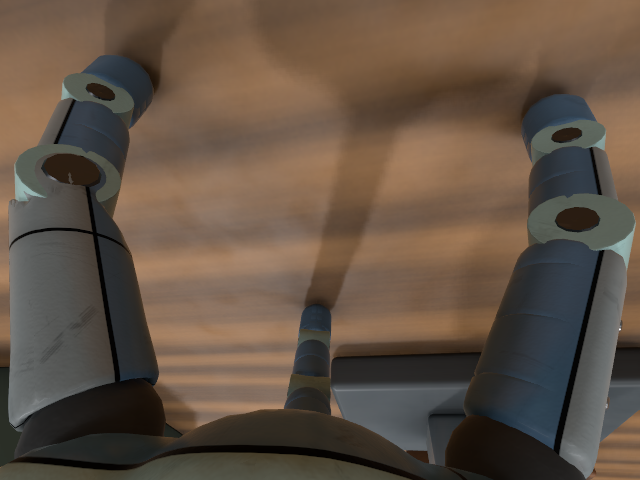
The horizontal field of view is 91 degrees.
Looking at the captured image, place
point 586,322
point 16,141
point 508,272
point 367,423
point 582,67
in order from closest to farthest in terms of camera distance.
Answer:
point 586,322 → point 582,67 → point 16,141 → point 508,272 → point 367,423

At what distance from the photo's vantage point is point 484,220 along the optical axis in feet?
0.462

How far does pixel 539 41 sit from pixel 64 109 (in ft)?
0.436

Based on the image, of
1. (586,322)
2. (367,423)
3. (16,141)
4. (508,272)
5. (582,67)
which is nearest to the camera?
(586,322)

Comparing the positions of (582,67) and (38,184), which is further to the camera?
(582,67)

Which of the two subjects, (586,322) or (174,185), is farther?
(174,185)

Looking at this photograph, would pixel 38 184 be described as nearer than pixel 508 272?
Yes

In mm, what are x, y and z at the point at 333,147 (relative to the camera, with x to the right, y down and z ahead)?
(5, -36, 122)

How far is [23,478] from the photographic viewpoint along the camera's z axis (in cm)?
3.5

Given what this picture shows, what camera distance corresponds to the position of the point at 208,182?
13.7cm

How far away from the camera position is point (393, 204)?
138mm

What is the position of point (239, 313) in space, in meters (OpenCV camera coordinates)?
(-0.052, 0.048, 0.204)

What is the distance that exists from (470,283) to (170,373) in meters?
0.254

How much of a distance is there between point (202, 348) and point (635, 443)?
0.422 m

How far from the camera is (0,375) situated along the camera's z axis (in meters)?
0.279

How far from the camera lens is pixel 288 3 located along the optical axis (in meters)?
0.093

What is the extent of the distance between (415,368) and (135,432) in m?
0.198

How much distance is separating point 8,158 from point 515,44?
0.201 meters

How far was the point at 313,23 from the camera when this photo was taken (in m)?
0.096

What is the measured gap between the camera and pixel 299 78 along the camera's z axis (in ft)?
0.350

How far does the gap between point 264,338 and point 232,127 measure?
153mm

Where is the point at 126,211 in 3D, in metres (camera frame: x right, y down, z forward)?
(-0.094, -0.014, 0.152)

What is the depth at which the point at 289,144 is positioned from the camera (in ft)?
0.403
